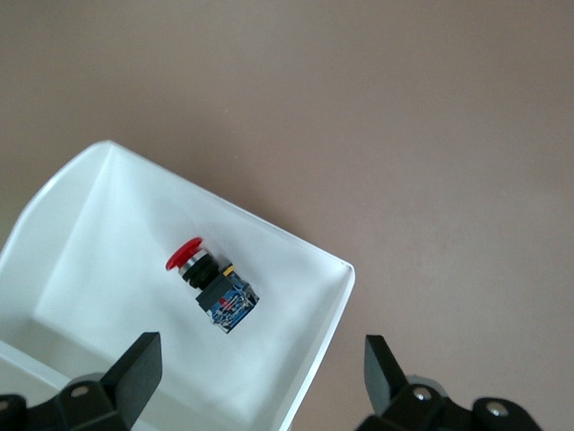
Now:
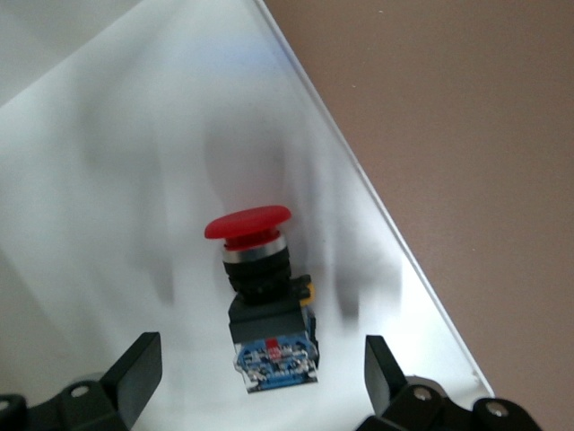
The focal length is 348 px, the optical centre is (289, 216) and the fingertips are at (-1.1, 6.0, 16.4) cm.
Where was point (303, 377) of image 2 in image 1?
[246, 309]
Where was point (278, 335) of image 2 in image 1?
[223, 295]
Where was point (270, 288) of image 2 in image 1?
[206, 275]
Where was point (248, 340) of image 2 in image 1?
[211, 306]
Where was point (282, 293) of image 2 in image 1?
[215, 275]
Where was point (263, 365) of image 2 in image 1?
[224, 314]
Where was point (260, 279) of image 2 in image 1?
[199, 273]
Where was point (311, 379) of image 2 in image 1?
[250, 308]
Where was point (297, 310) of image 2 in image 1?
[224, 277]
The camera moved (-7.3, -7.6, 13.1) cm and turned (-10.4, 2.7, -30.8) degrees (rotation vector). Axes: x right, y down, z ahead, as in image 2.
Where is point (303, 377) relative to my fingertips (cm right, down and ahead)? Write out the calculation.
Same point in image 1: (246, 309)
Lens distortion: small
With the camera's turn undone = (246, 309) rotated by (10.4, -2.7, 30.8) degrees = (207, 209)
Disparity in y = 209 - 377 = -168 px
Pixels from centre = 209 - 216 = -7 px
Depth = (focal length * move down - pixels from centre * move ahead) / disparity = (348 * (-7.6) - (-7) * 13.1) / (-168) = (-2644.8 - (-91.7)) / (-168) = -2553.1 / (-168) = 15.2 cm
Right of the camera = (x - centre x) * depth / focal length = (303 - 289) * 15.2 / 348 = 0.6 cm
Down from the camera = (y - centre y) * depth / focal length = (377 - 216) * 15.2 / 348 = 7.0 cm
From the fingertips = (right, down, depth) - fingertips = (0.6, 7.0, 15.2) - (-1.1, 6.0, 16.4) = (1.7, 1.0, -1.2) cm
If I closed now, would that point be between the fingertips? yes
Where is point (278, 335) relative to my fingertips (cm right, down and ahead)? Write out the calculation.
Same point in image 1: (223, 295)
Lens distortion: small
With the camera's turn undone = (223, 295) rotated by (10.4, -2.7, 30.8) degrees = (193, 185)
Disparity in y = 185 - 335 = -150 px
Pixels from centre = 185 - 216 = -31 px
Depth = (focal length * move down - pixels from centre * move ahead) / disparity = (348 * (-7.6) - (-31) * 13.1) / (-150) = (-2644.8 - (-406.1)) / (-150) = -2238.7 / (-150) = 14.9 cm
Right of the camera = (x - centre x) * depth / focal length = (278 - 289) * 14.9 / 348 = -0.5 cm
Down from the camera = (y - centre y) * depth / focal length = (335 - 216) * 14.9 / 348 = 5.1 cm
From the fingertips = (right, down, depth) - fingertips = (-0.5, 5.1, 14.9) - (-1.1, 6.0, 16.4) = (0.6, -0.9, -1.5) cm
If I closed now, would that point be between the fingertips? maybe
